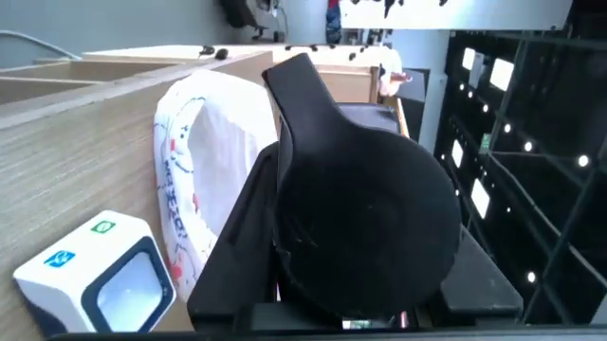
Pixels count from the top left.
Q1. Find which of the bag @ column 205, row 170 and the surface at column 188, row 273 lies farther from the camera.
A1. the bag @ column 205, row 170

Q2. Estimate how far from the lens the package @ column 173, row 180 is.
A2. 36 centimetres

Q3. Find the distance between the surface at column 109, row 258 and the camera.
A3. 26 centimetres

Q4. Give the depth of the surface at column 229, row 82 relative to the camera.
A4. 41 centimetres

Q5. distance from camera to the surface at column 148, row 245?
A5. 30 centimetres

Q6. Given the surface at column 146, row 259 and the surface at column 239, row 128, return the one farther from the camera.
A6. the surface at column 239, row 128

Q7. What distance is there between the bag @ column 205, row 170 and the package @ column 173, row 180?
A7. 14 centimetres

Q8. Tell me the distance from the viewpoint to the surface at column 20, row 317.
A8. 25 centimetres

